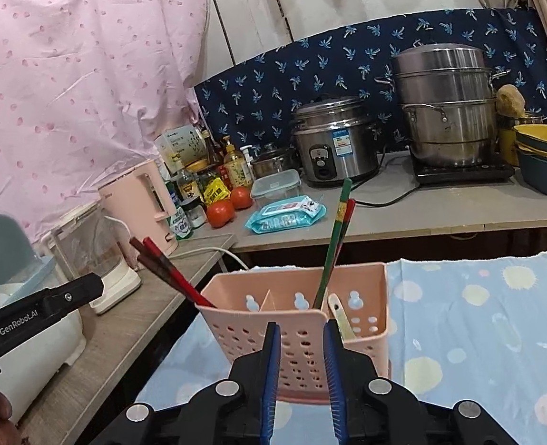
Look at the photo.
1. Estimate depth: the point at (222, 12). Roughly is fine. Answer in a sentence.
Judging by eye, the point at (222, 12) is 110 cm from the camera.
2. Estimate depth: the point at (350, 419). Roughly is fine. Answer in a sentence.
Judging by eye, the point at (350, 419) is 6 cm from the camera.
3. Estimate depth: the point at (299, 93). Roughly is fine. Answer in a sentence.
Judging by eye, the point at (299, 93) is 107 cm from the camera.
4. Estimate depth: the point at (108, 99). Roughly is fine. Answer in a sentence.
Judging by eye, the point at (108, 99) is 82 cm from the camera.
